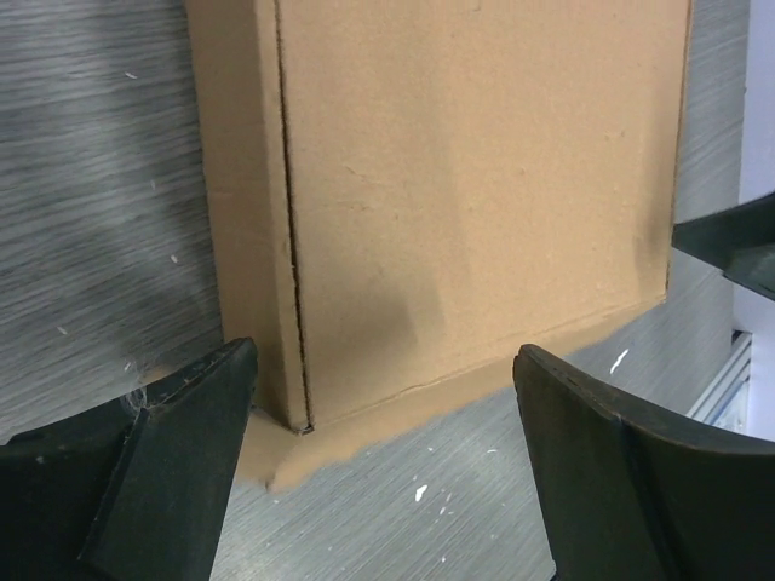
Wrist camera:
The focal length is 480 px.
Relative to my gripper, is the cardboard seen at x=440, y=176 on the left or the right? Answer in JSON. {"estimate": "right"}
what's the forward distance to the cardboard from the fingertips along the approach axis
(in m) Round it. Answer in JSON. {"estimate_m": 0.06}
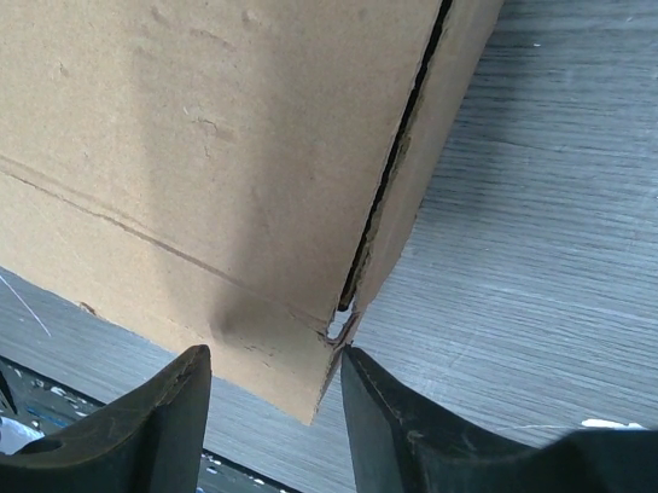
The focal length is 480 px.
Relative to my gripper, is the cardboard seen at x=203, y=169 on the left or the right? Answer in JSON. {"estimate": "left"}
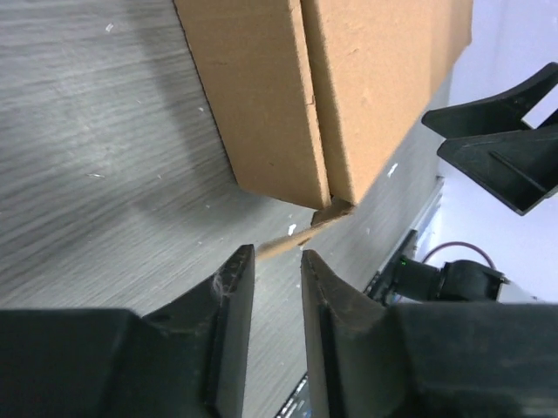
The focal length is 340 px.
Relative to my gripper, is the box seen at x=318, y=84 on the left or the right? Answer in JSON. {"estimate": "right"}
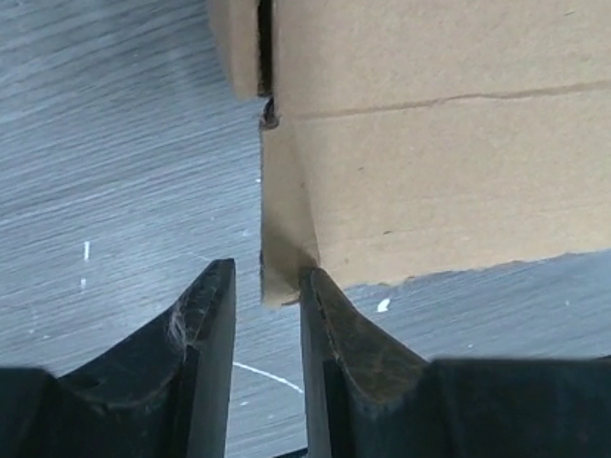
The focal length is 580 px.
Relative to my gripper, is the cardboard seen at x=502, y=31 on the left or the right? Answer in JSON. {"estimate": "right"}
